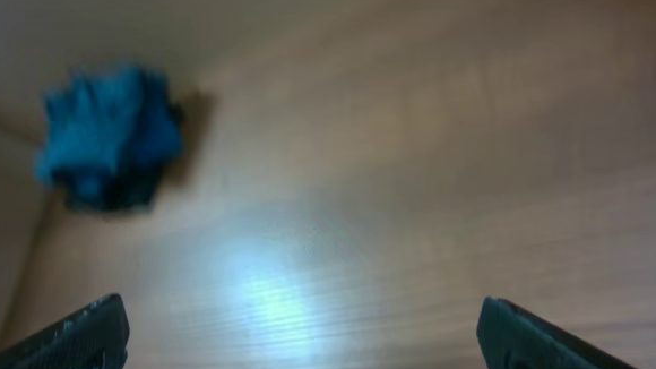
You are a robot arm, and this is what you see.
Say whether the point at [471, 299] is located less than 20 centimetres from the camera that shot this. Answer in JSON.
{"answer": false}
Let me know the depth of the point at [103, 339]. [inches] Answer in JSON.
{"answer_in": 3.2}
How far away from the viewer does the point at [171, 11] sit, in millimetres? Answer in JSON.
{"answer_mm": 687}
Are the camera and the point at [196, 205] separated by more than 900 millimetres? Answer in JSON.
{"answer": false}
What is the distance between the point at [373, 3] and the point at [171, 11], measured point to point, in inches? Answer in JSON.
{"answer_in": 15.2}
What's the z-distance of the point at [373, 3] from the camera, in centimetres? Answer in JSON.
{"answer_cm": 67.1}
